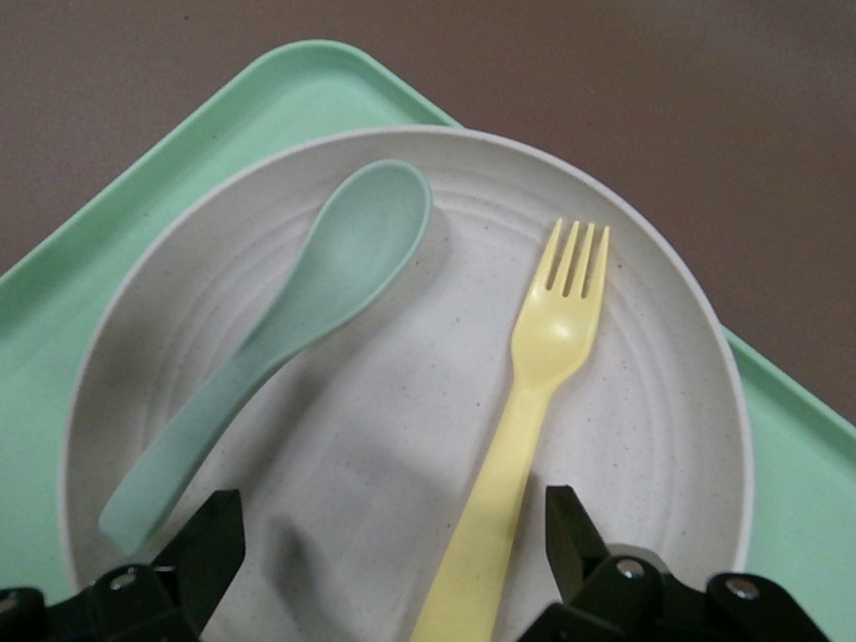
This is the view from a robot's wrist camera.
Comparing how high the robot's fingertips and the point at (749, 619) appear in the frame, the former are higher.
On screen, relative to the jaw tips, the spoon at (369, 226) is higher.
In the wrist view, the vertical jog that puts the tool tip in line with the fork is 6.2 centimetres up.
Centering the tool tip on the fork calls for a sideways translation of 5.3 centimetres right.
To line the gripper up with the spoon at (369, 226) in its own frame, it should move 1.0 centimetres left and 9.1 centimetres up.
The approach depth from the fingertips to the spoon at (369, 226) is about 2.5 centimetres.
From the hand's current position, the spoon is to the left.
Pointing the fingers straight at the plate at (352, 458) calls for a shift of 1.5 centimetres left and 1.6 centimetres up.
